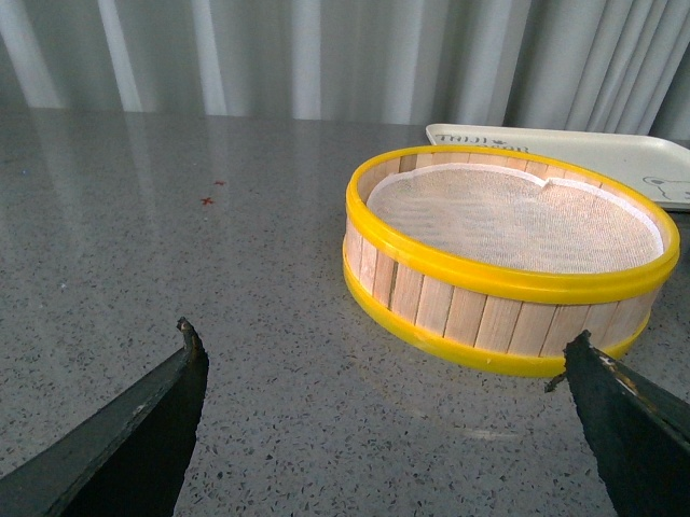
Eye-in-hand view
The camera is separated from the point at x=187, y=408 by 9 centimetres.
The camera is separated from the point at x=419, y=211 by 35 centimetres.
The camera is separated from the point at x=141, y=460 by 7 centimetres.
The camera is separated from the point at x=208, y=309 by 28 centimetres.
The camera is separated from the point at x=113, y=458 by 6 centimetres.
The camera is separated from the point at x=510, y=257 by 29 centimetres.
